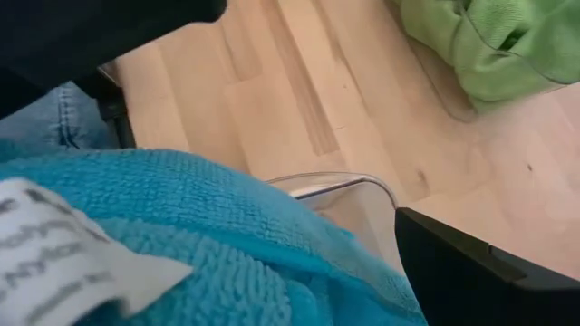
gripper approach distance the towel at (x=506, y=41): 21.3 cm
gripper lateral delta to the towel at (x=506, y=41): 19.8 cm to the right
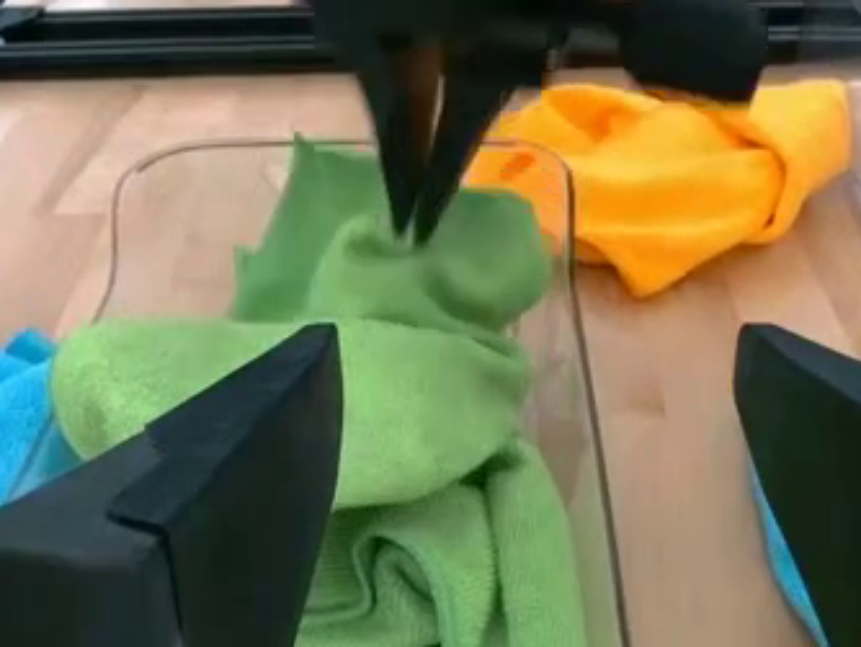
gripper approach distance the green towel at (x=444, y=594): 8.5 cm
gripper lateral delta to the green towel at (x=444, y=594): 1.6 cm to the left
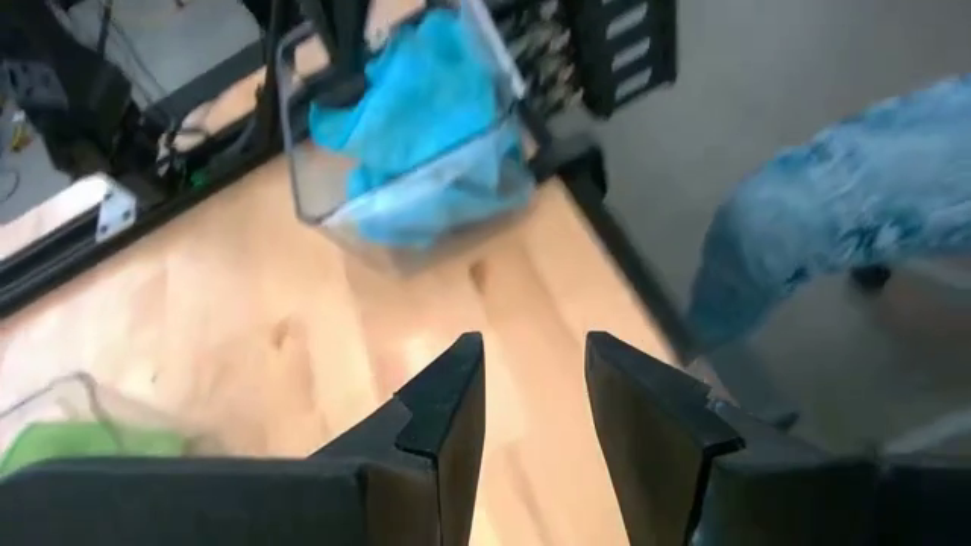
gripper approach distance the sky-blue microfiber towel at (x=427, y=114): 23.4 cm
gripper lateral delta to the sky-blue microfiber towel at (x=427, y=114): 5.1 cm to the left
